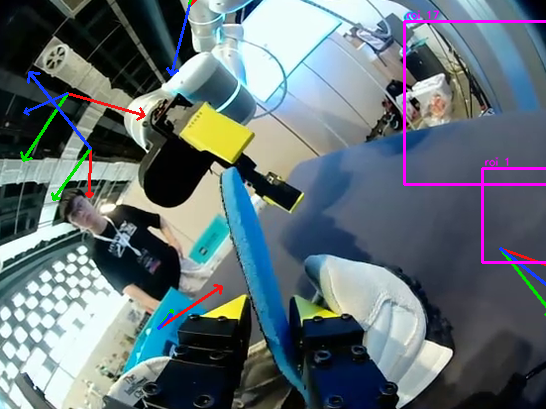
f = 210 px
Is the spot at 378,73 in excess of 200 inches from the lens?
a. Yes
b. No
b
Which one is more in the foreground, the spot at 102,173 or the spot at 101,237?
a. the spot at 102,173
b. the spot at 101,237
b
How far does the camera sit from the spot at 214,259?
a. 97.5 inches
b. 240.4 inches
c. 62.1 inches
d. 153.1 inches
c
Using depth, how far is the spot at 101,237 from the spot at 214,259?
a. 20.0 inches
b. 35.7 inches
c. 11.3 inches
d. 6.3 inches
b
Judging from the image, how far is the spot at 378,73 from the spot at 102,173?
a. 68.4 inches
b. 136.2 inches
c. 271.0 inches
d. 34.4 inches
c
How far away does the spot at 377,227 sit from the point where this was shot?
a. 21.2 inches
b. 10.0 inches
b
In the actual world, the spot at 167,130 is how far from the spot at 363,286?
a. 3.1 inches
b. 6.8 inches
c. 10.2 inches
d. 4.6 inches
b
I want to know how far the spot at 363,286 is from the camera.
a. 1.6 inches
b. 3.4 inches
b
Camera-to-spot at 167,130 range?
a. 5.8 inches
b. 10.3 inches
a
